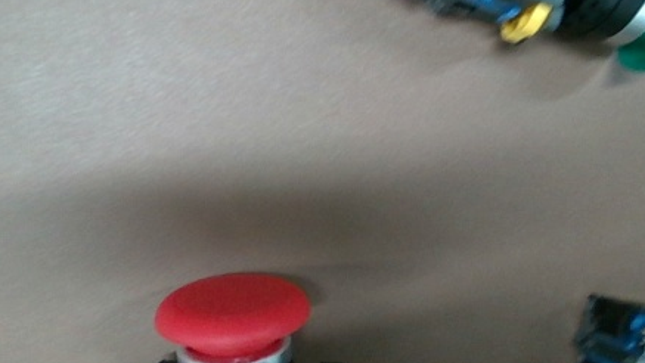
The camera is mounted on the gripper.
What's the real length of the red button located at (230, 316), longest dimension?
Around 1.5 inches, longest side.

